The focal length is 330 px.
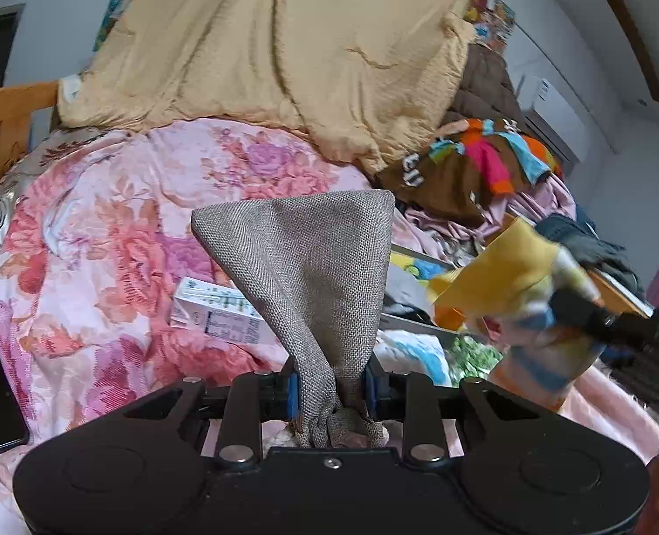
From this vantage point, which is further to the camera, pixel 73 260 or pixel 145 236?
pixel 145 236

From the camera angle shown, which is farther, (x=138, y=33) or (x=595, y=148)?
(x=595, y=148)

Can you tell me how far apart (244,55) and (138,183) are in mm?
684

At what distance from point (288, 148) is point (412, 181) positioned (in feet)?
1.13

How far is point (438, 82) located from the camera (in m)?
0.86

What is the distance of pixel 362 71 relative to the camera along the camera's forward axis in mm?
1012

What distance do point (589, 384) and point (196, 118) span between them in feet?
3.29

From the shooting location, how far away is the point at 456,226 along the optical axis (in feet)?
2.46

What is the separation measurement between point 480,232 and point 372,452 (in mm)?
787

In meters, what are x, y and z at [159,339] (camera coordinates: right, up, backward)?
(-0.147, -0.061, -0.250)

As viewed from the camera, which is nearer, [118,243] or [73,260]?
[73,260]

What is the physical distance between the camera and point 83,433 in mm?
53

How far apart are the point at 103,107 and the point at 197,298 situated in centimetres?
60.2

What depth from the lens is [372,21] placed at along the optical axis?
0.98 meters

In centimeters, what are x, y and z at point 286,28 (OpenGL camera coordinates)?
(-14.2, 78.9, -86.1)

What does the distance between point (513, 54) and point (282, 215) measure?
2.01 m

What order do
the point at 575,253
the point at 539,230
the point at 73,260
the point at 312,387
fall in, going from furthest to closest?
the point at 539,230, the point at 575,253, the point at 73,260, the point at 312,387

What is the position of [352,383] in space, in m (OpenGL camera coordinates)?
(0.009, -0.045, -0.122)

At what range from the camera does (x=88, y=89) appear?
52.5 centimetres

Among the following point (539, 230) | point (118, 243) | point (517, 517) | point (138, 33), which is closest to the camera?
point (517, 517)

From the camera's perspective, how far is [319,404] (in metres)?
0.12

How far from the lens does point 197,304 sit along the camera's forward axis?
0.30 meters

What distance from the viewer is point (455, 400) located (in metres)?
0.09
